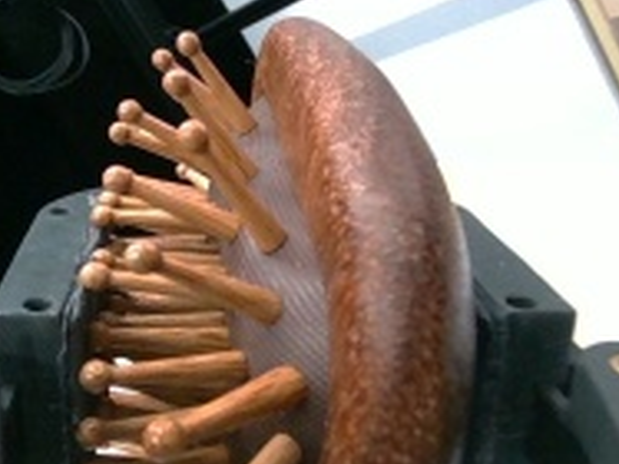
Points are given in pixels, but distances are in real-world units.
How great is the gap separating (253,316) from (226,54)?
1468 mm

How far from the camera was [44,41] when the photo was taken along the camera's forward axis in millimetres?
1483

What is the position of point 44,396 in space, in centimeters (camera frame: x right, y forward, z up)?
(-3.0, 7.9, -1.9)

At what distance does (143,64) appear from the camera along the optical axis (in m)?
1.56

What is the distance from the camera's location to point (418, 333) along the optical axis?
0.229 feet

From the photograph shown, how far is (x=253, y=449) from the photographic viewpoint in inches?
3.42

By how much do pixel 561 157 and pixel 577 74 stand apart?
3.516 ft

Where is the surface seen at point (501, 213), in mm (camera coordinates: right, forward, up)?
(117, 475, 12)

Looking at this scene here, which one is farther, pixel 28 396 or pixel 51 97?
pixel 51 97

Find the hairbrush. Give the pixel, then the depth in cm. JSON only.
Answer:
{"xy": [316, 336], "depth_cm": 8.2}

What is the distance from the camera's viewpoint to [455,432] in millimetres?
71

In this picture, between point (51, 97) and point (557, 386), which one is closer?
point (557, 386)

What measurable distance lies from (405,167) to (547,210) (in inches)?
15.47

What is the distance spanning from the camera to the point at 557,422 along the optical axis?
84mm

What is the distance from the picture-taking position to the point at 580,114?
1547 millimetres

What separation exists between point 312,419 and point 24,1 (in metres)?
1.58

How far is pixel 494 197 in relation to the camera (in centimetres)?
49.5

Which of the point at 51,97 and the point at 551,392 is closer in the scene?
the point at 551,392
